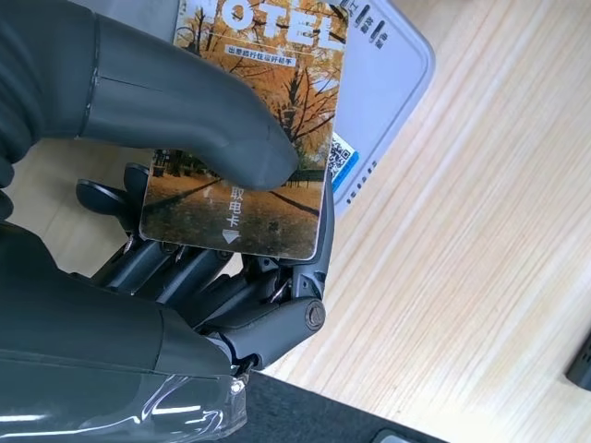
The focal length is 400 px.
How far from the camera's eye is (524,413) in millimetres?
315

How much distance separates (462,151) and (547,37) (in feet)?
0.276

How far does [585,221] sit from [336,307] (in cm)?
20.1

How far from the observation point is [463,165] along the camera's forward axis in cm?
23.9

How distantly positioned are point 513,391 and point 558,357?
4.8 cm

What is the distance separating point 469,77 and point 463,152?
0.042m

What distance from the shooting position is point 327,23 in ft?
0.411

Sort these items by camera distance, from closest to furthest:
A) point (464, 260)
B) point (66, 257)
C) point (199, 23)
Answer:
point (199, 23) < point (66, 257) < point (464, 260)

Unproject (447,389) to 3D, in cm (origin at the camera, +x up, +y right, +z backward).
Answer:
(-11.7, 10.6, -27.7)

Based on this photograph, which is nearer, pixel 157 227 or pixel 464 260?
pixel 157 227

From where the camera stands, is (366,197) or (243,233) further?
(366,197)

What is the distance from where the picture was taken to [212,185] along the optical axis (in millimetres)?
125

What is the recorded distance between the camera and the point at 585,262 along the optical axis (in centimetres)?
29.9

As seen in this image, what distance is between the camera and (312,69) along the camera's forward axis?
4.92 inches

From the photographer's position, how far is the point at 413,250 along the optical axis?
0.787 ft

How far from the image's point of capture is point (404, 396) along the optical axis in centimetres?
26.2

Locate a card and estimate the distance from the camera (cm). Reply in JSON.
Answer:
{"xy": [310, 125], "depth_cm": 12.6}

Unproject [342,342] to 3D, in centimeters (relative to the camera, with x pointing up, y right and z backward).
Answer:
(-7.2, 2.7, -23.4)
